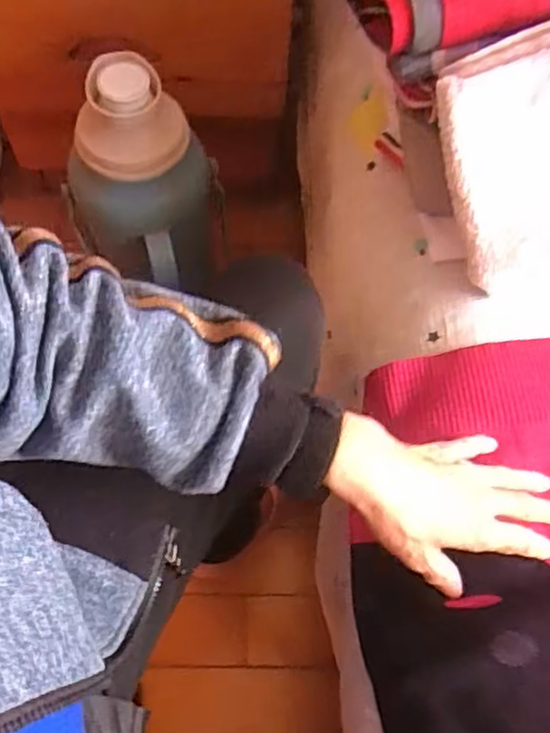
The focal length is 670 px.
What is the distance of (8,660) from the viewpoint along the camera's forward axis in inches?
8.83

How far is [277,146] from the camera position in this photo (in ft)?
2.905

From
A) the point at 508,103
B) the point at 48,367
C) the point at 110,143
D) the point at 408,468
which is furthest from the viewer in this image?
the point at 110,143

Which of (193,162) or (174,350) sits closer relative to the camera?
(174,350)

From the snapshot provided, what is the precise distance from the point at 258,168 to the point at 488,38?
17.52 inches

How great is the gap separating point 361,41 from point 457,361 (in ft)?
1.251

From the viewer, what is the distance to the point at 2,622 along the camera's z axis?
0.236 m

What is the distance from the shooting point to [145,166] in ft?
2.288

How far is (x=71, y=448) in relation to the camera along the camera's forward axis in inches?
13.80

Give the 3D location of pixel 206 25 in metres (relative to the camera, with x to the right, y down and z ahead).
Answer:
(-0.069, -0.326, 0.725)

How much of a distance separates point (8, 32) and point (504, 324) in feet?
1.862

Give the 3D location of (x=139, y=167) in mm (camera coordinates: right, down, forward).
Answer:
(-134, -188, 696)

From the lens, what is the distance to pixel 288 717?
0.739m

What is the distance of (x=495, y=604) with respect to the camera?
1.415 feet

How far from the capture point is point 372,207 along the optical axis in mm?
664

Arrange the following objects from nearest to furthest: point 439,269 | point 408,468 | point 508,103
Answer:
1. point 408,468
2. point 508,103
3. point 439,269

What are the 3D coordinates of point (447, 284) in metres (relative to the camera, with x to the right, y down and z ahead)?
(0.140, -0.063, 0.565)

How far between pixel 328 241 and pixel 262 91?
197 mm

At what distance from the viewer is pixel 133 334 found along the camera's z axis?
0.332m

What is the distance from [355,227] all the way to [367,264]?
5.4 cm

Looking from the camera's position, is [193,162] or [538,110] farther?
[193,162]

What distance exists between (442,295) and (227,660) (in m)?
0.505
